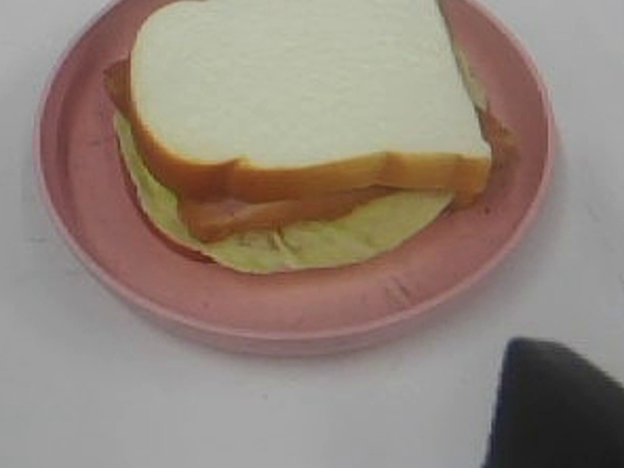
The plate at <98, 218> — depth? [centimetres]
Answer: 42.0 cm.
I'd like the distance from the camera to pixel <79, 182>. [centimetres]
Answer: 42.9 cm.
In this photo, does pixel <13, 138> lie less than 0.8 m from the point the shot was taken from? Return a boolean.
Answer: True
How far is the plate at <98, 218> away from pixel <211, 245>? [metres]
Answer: 0.057 m.
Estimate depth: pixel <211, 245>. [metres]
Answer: 0.392 m.
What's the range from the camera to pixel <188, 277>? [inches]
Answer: 16.0 in.
